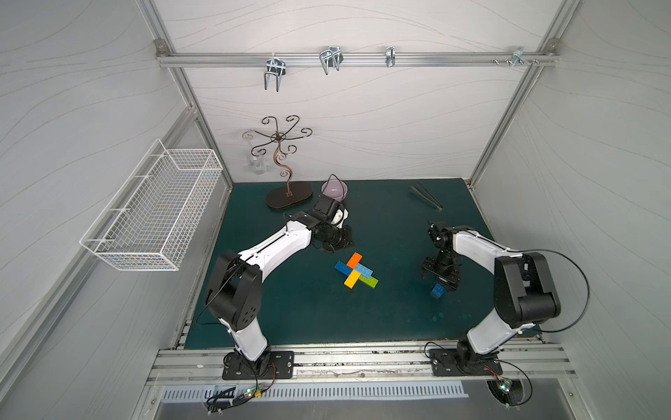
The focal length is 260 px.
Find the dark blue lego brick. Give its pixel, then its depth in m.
(340, 266), 0.944 m
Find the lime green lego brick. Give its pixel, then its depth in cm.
(372, 282), 91.0 cm
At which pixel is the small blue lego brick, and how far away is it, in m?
(438, 289), 0.886 m
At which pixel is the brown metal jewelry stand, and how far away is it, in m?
(280, 199), 1.143 m
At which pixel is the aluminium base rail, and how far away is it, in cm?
(414, 362), 77.1 cm
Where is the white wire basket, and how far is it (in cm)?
(178, 187), 77.7 cm
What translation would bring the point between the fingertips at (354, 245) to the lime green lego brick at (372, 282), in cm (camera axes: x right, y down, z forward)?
6.8, 13.9, 4.6
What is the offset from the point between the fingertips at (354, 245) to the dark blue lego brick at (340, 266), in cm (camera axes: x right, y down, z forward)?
-4.8, 8.8, 7.9
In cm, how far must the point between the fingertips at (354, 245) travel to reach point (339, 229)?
10.4
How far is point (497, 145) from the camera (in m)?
1.08
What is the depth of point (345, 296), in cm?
89.0
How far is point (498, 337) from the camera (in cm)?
56.2
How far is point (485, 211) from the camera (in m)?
1.19
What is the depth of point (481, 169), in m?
1.19
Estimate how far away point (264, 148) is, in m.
0.88
